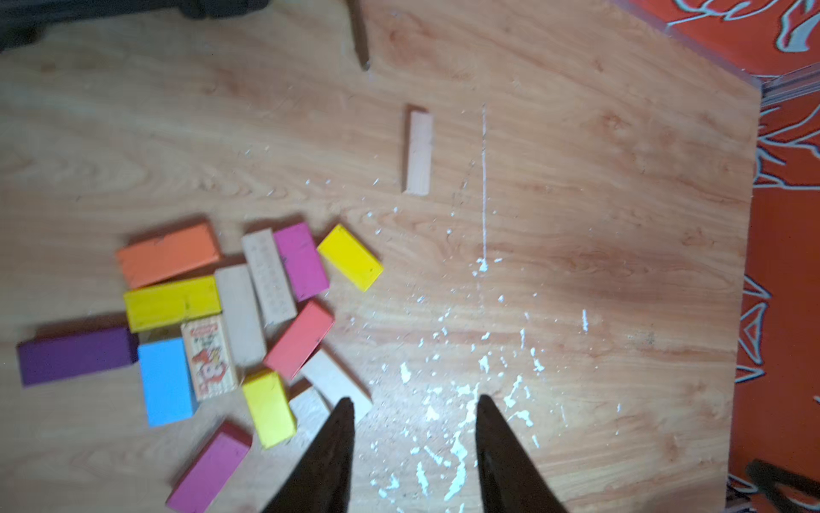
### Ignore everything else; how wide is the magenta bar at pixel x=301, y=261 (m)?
0.031 metres

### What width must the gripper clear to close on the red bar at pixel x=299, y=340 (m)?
0.031 metres

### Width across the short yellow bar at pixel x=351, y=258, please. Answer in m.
0.031 metres

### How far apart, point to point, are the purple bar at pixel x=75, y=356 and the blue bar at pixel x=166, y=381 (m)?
0.059 metres

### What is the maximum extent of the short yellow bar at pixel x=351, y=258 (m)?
0.060 metres

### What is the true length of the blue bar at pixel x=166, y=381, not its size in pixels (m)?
0.062 metres

